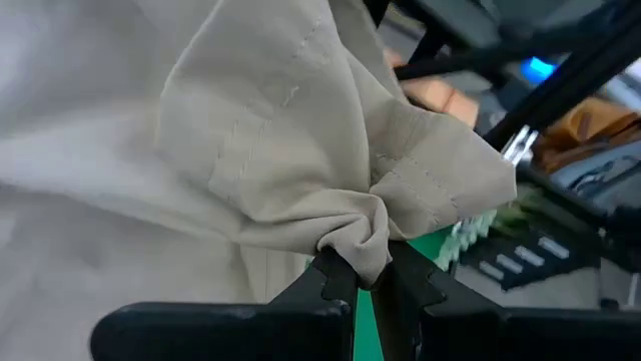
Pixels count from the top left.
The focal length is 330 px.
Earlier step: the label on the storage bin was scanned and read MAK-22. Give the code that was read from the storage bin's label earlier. MAK-22
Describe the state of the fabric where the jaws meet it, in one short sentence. The fabric is pinched and bunched up.
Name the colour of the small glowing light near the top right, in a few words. Bright blue
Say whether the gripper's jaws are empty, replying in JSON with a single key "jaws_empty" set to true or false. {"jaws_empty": false}
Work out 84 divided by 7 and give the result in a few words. 12
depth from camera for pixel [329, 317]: Around 0.034 meters.
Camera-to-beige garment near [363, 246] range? Around 0.080 meters.
